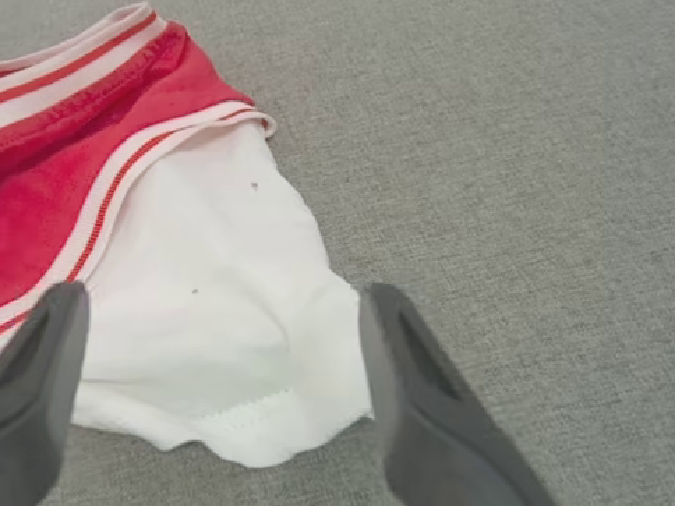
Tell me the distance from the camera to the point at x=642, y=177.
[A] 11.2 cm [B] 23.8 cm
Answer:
B
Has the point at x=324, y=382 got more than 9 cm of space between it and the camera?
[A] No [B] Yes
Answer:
B
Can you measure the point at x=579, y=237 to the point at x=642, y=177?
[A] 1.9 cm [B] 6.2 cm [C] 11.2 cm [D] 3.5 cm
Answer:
D
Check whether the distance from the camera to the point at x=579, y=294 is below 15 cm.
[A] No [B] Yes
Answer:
A
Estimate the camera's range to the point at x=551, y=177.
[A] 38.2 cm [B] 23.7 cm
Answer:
B
